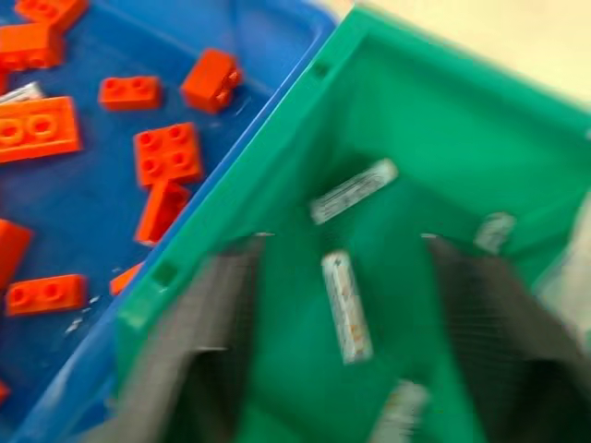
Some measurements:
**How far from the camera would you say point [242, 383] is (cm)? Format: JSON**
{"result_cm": 7.0}

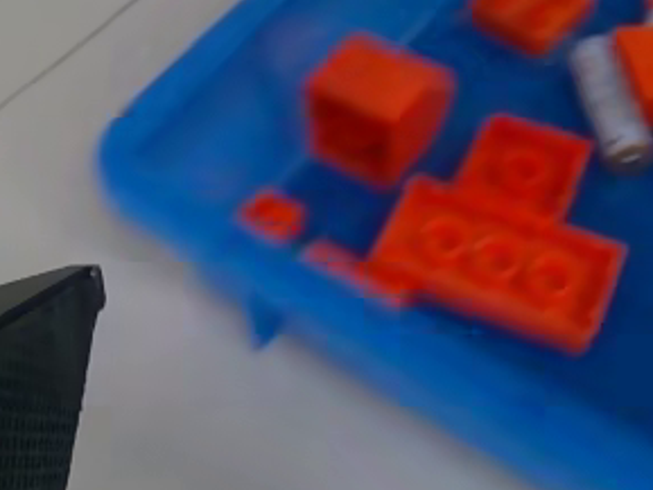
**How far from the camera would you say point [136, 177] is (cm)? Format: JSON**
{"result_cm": 20.6}

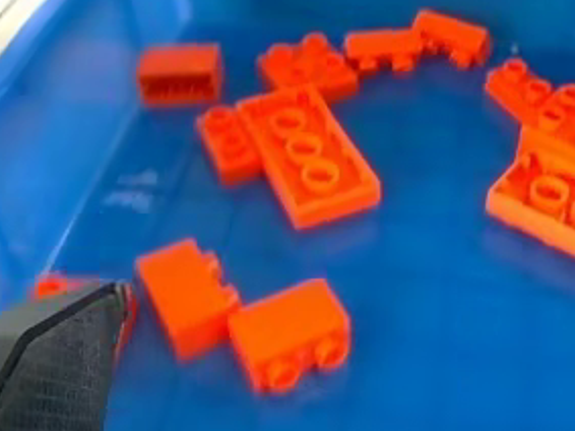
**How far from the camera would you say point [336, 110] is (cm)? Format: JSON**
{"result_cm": 30.1}

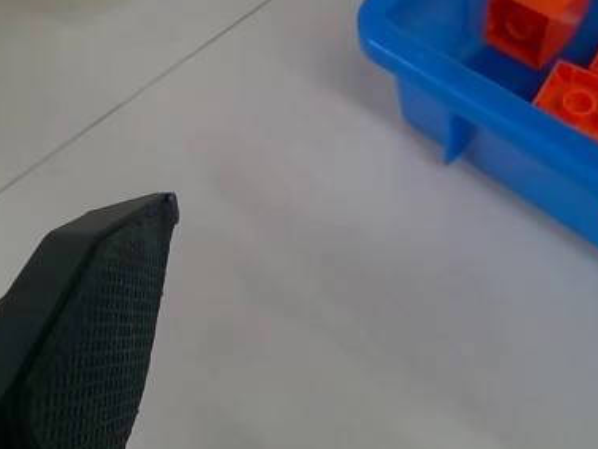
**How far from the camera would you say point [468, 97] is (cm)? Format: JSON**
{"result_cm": 19.2}

